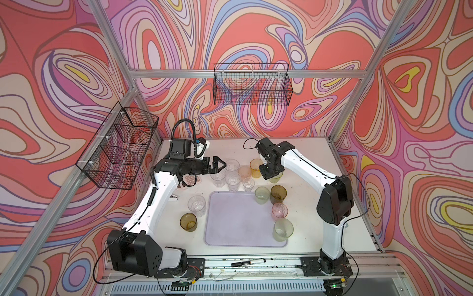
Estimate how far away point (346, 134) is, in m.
1.119
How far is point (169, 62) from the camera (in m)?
0.890
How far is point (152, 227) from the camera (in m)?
0.438
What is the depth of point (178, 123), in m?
0.609
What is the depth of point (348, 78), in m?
0.954
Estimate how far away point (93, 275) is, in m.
0.388
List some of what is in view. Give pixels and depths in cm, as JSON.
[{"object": "pale green frosted large cup", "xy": [283, 228], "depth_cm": 83.7}, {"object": "clear cup", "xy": [232, 165], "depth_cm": 104.8}, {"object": "clear cup near tray", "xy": [197, 204], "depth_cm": 91.6}, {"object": "small white clip", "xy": [174, 198], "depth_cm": 93.5}, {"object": "dark amber cup", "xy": [188, 222], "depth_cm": 85.7}, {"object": "clear cup", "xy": [233, 179], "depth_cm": 100.5}]
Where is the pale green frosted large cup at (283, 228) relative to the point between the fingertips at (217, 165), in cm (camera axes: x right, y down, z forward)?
29.8, 29.4, 5.3
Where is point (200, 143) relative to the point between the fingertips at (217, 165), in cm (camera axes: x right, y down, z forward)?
-5.8, -9.2, -7.5
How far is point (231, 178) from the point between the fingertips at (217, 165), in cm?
23.1
